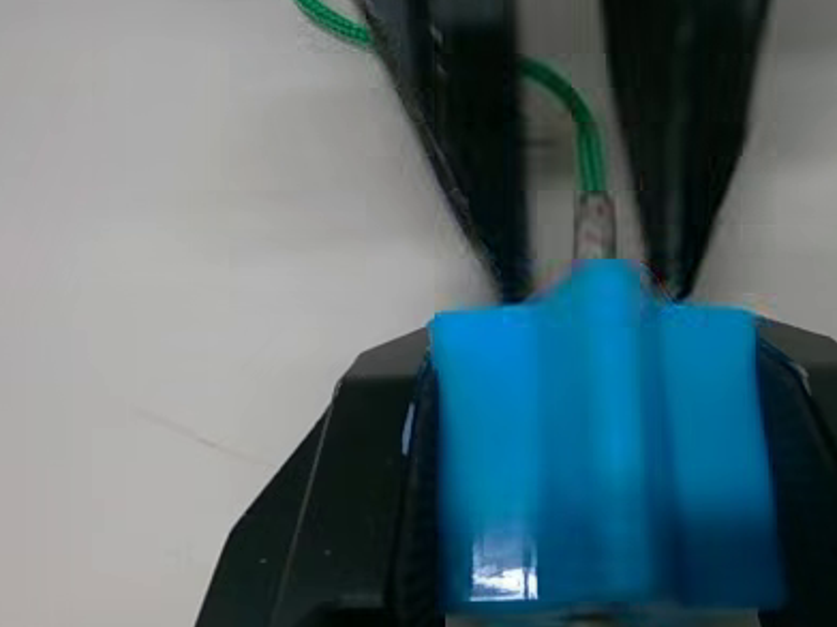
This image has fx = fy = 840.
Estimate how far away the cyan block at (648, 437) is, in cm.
7.5
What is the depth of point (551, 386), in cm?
7.7
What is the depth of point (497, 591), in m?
0.070
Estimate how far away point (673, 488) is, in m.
0.072
